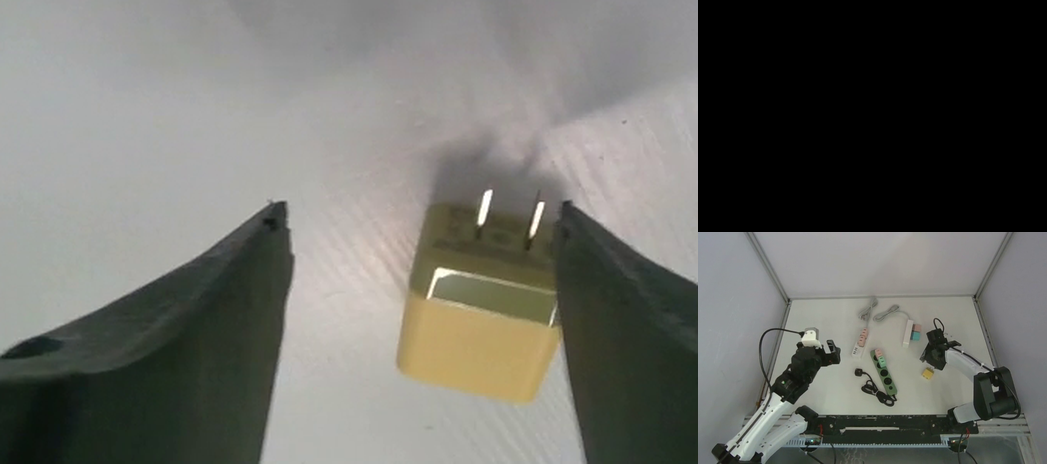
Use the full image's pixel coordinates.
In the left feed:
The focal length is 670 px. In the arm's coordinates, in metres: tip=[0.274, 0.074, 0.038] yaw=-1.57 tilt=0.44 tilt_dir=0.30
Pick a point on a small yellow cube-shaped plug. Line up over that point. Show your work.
Small yellow cube-shaped plug: pixel (482, 316)
Going straight down, the gripper lands at: (441, 147)
Gap right in the picture: about 0.014 m
Gap up in the picture: about -0.033 m
Picture right, in the arm's axes = (cos(yaw), sin(yaw)) = (cos(-1.57), sin(-1.57)) = (0.001, -1.000)
Picture up, in the arm's axes = (-sin(yaw), cos(yaw)) = (1.000, 0.001)
Move = gap right * picture right + gap up * picture up = 0.014 * (0.001, -1.000) + (-0.033) * (1.000, 0.001) = (-0.033, -0.014) m
Target = tip + move = (0.274, 0.074) + (-0.033, -0.014) = (0.241, 0.060) m
Distance to move = sqrt((-0.033)^2 + (-0.014)^2) = 0.036 m
Lined up before moving (within 0.02 m)? 0.036 >= 0.02, so no
